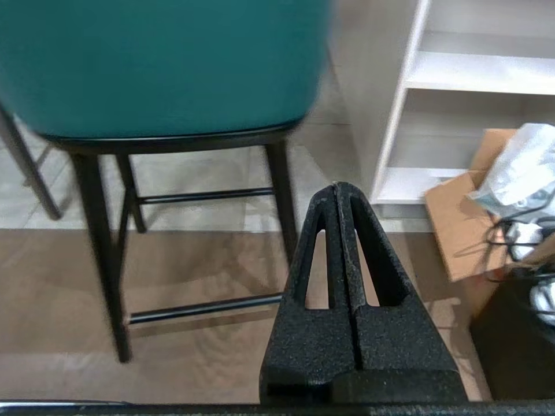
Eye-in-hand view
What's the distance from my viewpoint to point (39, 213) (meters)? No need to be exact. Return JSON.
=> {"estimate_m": 1.08}
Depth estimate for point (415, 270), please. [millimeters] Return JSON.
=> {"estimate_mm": 945}
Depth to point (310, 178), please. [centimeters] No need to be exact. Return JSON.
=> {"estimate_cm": 119}
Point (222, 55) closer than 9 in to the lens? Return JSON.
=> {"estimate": false}
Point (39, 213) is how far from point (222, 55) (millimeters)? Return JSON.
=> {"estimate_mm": 955}
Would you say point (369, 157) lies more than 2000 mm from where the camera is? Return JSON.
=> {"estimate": false}
